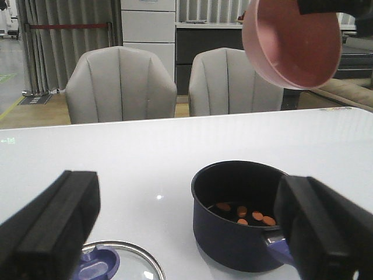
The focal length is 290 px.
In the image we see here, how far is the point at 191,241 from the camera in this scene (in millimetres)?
443

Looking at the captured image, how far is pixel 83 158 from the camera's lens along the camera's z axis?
67.8 centimetres

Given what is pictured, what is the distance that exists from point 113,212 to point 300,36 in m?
0.40

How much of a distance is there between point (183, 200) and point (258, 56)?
0.33 meters

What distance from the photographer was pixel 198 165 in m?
0.66

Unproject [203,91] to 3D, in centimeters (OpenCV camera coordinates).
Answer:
(7.6, -16.6, 135.2)

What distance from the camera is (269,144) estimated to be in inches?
30.74

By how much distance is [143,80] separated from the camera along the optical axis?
1350mm

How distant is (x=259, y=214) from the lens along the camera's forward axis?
49.2 cm

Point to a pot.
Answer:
(242,218)

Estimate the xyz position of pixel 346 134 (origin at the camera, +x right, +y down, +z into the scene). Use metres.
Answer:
(0.476, 0.022, 0.860)

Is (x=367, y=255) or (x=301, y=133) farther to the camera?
(x=301, y=133)

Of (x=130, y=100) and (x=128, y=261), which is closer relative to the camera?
(x=128, y=261)

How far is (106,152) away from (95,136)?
10.5 centimetres

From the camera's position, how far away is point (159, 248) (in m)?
0.43

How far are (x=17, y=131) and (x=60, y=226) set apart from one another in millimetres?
846

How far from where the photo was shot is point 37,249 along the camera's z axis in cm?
7.0

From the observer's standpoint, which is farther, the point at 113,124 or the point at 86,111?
the point at 86,111
